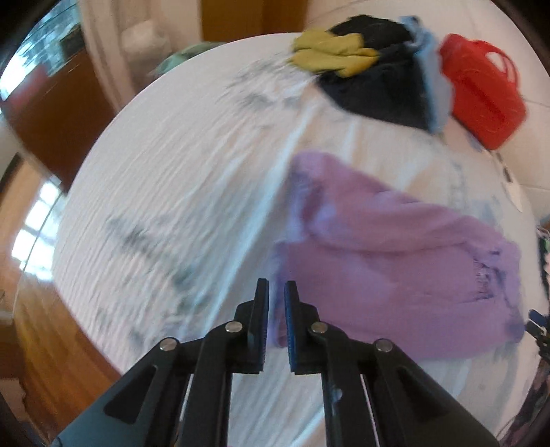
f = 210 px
[request] How far away from the viewer does point (253,240) sit in metres?
[reply] Somewhere near 0.186 m.
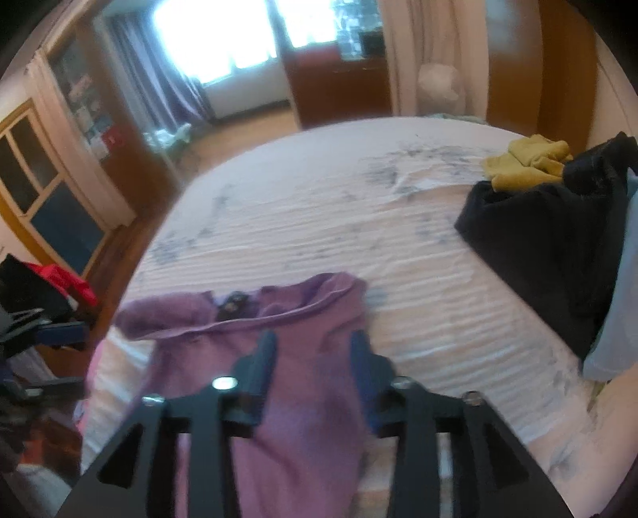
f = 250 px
[request] How far away from the viewer does point (404,155) sit in metres?
[reply] Somewhere near 0.302 m.
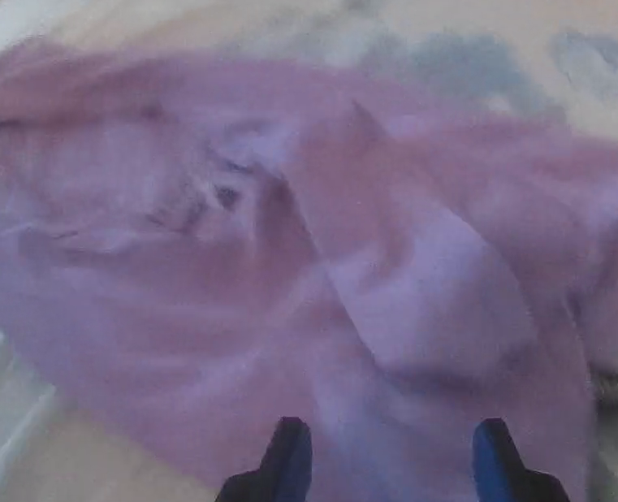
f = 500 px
[request] How far away from the viewer does point (605,443) sit in metres?
[reply] Somewhere near 0.151 m.
